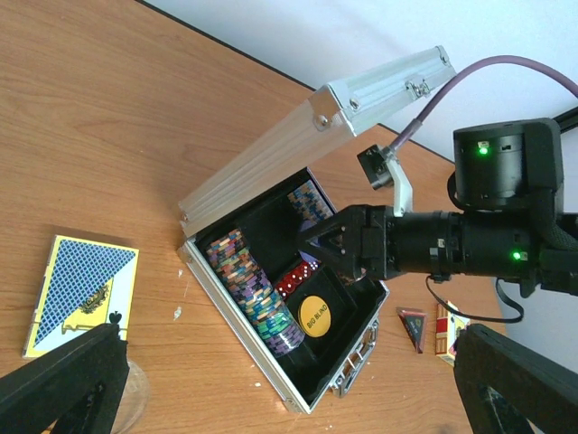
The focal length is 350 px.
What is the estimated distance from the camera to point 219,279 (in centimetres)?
34.2

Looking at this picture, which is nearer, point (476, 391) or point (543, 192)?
point (476, 391)

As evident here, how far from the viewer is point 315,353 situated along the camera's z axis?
39.5 cm

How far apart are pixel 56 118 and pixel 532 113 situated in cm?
83.9

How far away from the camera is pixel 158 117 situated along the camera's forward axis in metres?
0.40

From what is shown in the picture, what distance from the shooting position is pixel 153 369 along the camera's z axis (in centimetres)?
30.2

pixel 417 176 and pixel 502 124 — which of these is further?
pixel 417 176

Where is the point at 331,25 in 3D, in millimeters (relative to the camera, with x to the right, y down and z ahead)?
(67, -281, 513)

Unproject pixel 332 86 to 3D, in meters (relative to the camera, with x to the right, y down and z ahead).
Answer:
(0.024, -0.067, 0.178)

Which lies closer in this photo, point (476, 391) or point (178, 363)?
point (476, 391)

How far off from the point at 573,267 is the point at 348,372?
269 mm

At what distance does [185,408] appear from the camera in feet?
1.00

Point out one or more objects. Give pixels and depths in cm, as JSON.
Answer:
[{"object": "red card box", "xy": [450, 331], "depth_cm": 55.2}, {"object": "dark triangular token", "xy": [413, 327], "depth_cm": 52.5}, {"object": "orange BIG BLIND disc", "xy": [315, 316], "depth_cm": 41.8}]

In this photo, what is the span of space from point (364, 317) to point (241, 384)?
17.2 cm

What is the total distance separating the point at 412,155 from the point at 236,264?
0.54 m

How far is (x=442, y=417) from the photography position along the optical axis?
0.50m

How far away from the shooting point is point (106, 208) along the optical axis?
1.074 ft

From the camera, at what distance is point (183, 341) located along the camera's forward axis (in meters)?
0.33
